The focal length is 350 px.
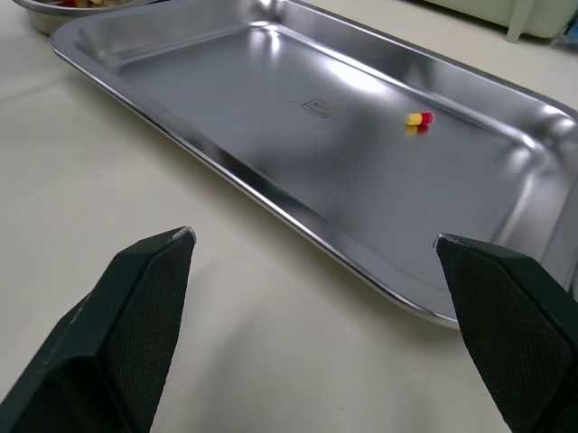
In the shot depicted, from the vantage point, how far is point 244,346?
11.6cm

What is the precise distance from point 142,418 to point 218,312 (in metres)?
0.058

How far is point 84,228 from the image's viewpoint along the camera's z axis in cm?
14.3

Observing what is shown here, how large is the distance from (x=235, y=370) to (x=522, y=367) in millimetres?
79

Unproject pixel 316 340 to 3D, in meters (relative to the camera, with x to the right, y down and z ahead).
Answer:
(0.010, 0.042, 0.121)

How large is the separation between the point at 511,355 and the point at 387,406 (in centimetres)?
5.2

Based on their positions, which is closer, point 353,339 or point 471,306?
point 471,306

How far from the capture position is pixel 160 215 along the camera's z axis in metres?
0.152

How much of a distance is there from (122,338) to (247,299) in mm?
70

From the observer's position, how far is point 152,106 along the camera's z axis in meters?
0.173

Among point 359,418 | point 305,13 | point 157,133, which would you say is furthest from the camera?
point 305,13

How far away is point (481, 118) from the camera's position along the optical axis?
245mm

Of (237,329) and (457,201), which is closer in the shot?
(237,329)

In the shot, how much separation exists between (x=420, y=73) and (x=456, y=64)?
0.025 metres

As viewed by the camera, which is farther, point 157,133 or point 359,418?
point 157,133

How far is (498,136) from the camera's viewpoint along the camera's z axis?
0.235m

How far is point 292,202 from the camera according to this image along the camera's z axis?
13.8cm

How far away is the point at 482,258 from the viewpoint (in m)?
0.078

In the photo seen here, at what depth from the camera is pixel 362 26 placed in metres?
0.285

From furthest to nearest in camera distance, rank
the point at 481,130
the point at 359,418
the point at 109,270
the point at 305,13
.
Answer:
the point at 305,13, the point at 481,130, the point at 359,418, the point at 109,270

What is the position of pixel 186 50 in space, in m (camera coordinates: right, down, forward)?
(-0.078, -0.128, 0.267)

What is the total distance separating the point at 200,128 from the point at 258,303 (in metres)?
0.115

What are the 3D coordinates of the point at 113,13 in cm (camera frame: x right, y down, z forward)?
(-12.5, -14.6, 24.8)
